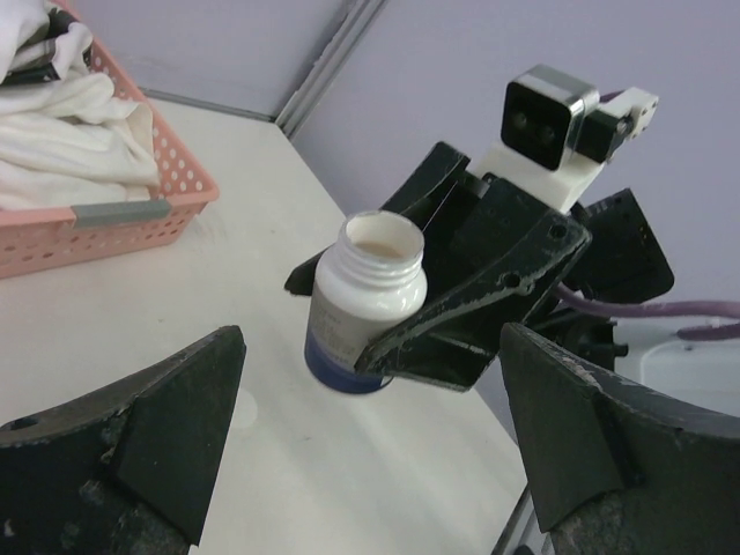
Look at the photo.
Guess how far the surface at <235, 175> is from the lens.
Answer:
61.6cm.
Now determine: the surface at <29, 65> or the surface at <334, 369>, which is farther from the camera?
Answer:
The surface at <29, 65>.
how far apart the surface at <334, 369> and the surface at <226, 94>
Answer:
66.7cm.
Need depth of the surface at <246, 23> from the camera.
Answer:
65.1cm.
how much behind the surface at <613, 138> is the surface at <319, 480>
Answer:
18.0cm.
